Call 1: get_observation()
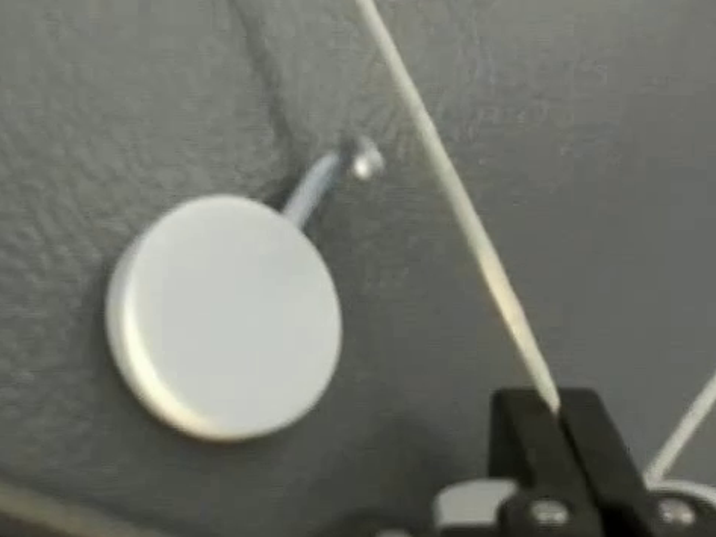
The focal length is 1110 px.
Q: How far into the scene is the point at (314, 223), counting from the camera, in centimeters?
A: 17.0 centimetres.
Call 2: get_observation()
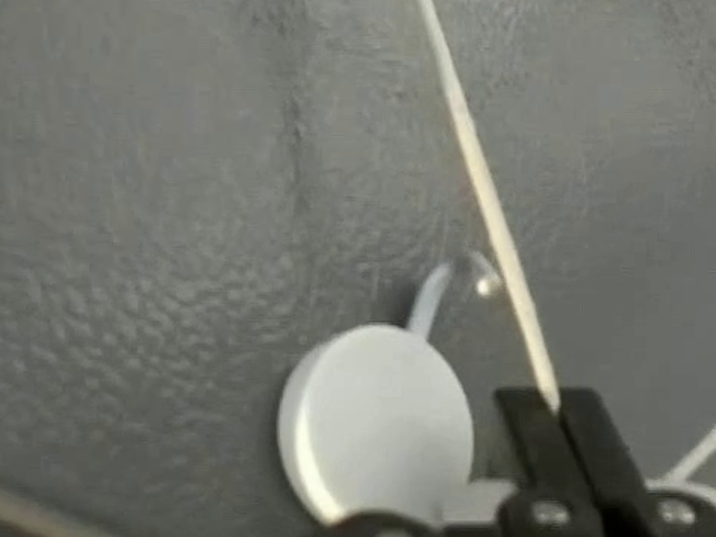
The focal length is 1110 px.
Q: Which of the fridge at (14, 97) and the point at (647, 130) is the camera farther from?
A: The point at (647, 130).
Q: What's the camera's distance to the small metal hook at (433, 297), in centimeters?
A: 19.2 centimetres.
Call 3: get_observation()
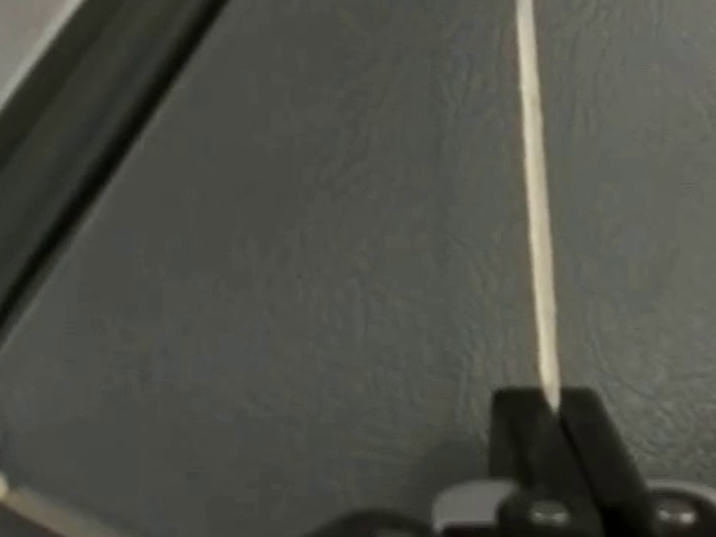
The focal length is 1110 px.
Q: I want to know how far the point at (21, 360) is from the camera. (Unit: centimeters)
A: 17.2 centimetres.
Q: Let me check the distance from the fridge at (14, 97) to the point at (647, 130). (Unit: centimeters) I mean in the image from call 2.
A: 14.1 centimetres.
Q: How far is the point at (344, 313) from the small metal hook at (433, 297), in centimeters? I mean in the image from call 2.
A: 1.9 centimetres.
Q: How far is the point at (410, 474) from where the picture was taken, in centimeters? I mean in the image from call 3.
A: 17.8 centimetres.
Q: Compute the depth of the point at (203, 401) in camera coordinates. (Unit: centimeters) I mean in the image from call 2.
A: 16.2 centimetres.
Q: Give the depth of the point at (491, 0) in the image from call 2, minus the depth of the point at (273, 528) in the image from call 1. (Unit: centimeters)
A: 7.3 centimetres.
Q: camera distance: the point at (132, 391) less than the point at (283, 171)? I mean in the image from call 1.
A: Yep.
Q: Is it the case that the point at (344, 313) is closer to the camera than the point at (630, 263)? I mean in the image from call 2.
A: Yep.
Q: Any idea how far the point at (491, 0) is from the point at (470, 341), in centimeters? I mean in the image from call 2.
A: 7.4 centimetres.
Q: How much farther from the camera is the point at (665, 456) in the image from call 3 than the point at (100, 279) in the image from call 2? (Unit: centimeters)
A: 3.1 centimetres.
